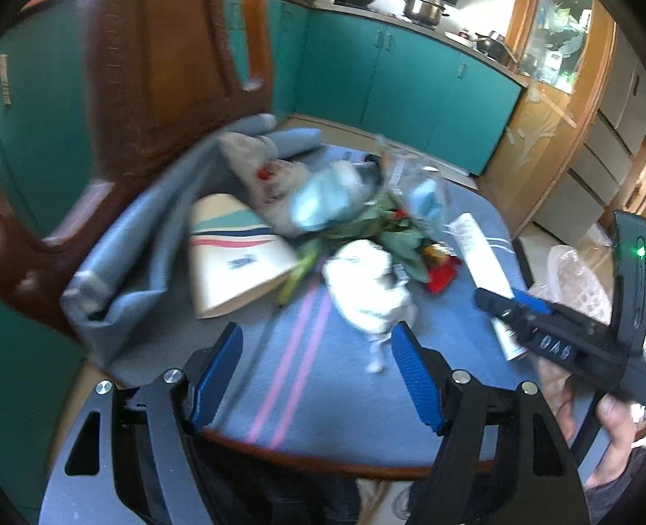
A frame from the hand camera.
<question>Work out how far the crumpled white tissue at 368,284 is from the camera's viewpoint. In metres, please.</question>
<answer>Roughly 0.181 m.</answer>
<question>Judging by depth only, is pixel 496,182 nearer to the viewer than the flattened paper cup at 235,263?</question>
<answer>No.</answer>
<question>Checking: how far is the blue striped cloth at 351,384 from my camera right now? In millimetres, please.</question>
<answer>Roughly 165 mm.</answer>
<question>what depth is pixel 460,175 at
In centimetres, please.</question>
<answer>Roughly 141.9 cm.</answer>
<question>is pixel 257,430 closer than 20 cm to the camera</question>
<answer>Yes.</answer>
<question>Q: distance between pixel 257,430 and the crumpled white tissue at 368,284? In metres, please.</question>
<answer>Roughly 0.124 m.</answer>
